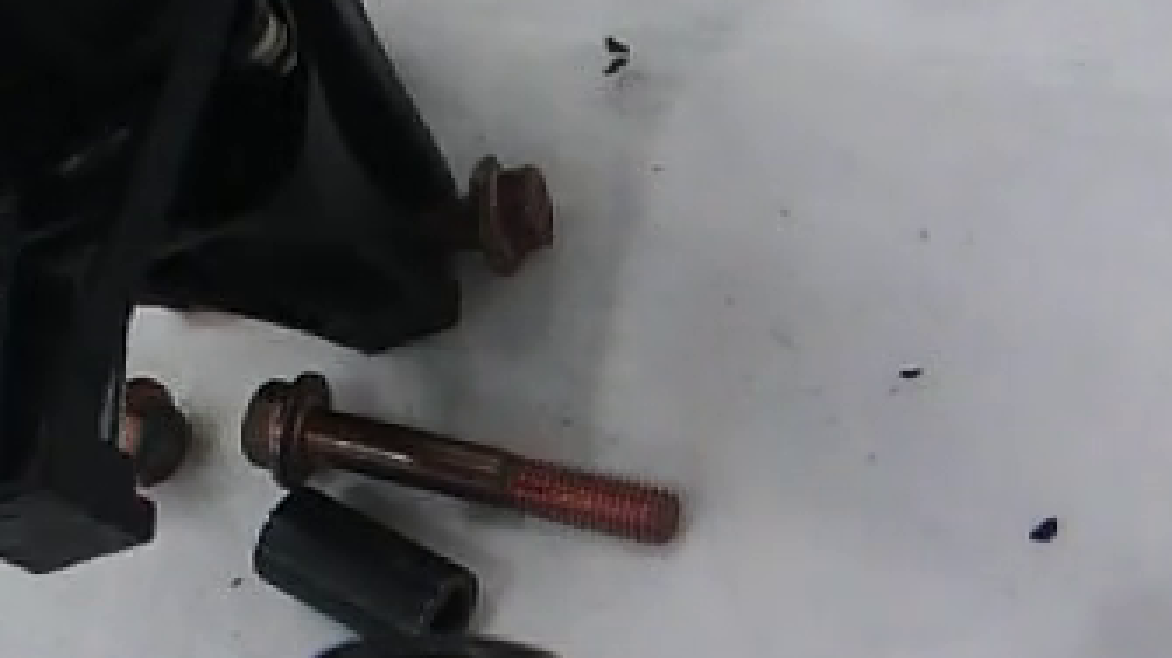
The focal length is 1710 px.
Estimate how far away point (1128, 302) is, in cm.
26.8
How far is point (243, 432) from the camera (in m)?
0.292
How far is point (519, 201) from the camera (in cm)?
28.7
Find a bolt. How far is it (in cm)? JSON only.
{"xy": [299, 435], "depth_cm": 28.8}
